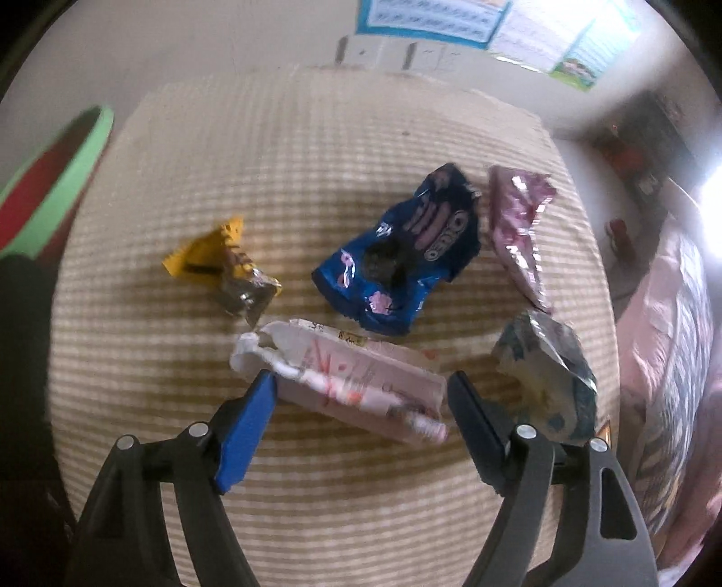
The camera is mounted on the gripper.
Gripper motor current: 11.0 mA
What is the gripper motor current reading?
11.0 mA
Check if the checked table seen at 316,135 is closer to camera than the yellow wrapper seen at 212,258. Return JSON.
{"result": false}
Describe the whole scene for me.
Several crumpled wrappers in yellow, blue, pink, pale pink and silvery colours are scattered on a beige checked surface. Two dark gripper fingers reach in from the bottom, on either side of a pale pink wrapper. Behind the surface is a light wall with sockets and some papers on it.
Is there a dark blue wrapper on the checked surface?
Yes, a crumpled dark blue wrapper is lying on it.
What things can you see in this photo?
There are several crumpled wrappers on a checked surface, gripper fingers, papers on the wall, wall sockets, and a green-rimmed object with a red inside.
